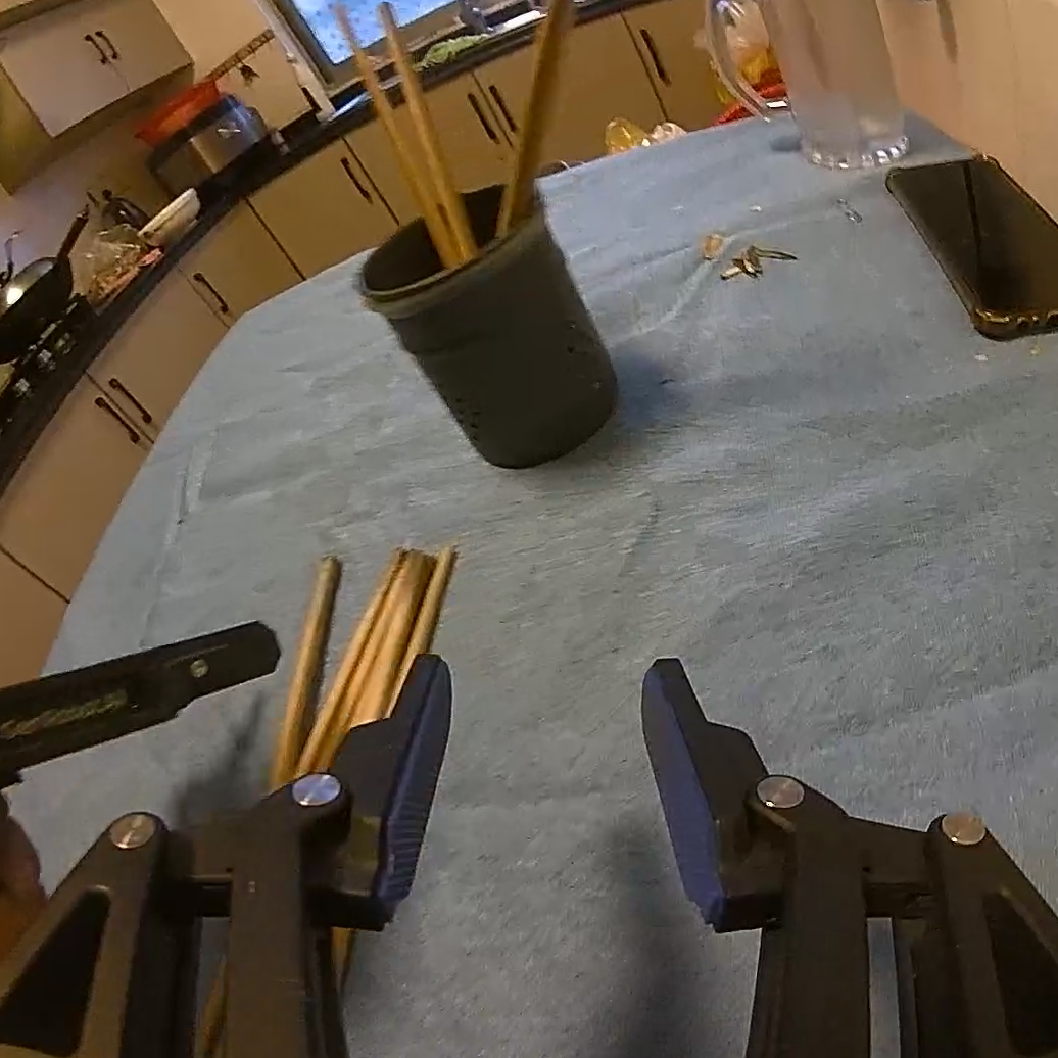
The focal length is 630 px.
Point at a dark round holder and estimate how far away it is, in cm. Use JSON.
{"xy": [498, 332], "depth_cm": 22.2}
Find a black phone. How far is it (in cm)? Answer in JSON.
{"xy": [1020, 277], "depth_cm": 20.9}
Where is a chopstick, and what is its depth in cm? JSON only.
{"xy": [561, 9], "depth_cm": 14.7}
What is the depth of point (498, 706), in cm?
20.4
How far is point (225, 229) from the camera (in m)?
1.360
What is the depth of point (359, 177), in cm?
139.3
